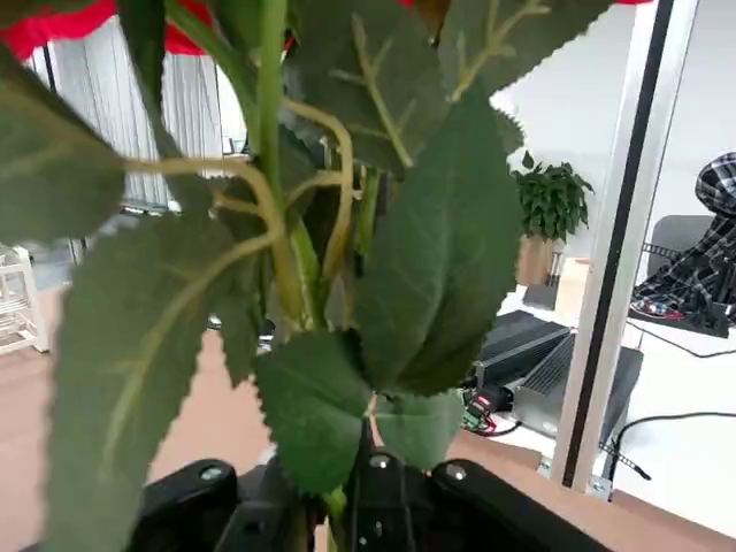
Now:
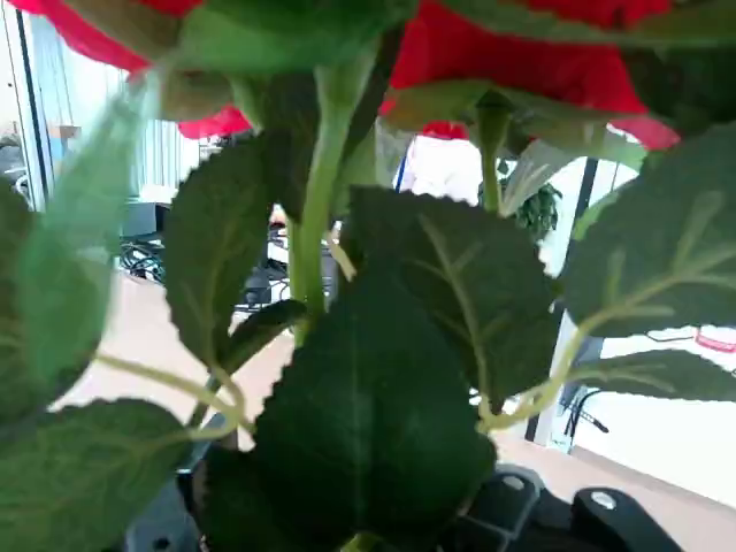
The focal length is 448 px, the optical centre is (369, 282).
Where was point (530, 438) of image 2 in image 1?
[568, 483]
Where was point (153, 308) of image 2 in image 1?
hidden
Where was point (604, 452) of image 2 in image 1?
[647, 496]
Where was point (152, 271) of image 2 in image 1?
hidden
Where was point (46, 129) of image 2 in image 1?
hidden
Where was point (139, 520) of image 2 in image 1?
on the gripper
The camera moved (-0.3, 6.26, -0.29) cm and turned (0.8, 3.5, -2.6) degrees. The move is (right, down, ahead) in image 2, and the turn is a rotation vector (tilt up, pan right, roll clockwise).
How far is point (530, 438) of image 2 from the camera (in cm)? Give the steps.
Same point in image 1: (568, 483)
Lens distortion: small
Corrected for the turn = (568, 483) rotated by (-0.8, -3.5, 2.6) degrees = (528, 494)
Parallax in y = 494 − 438 = 56 px
Pixels from centre = 494 − 282 = 212 px
Depth = (focal length × move down − pixels from centre × move ahead) / parallax = (448 × 6.26 − 212 × (-0.29)) / 56 = (2804.48 − (-61.48)) / 56 = 2865.96 / 56 = 51.2 cm
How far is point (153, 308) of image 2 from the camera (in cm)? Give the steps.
Same point in image 1: hidden, so can't triangulate
Depth ≈ 79.2 cm
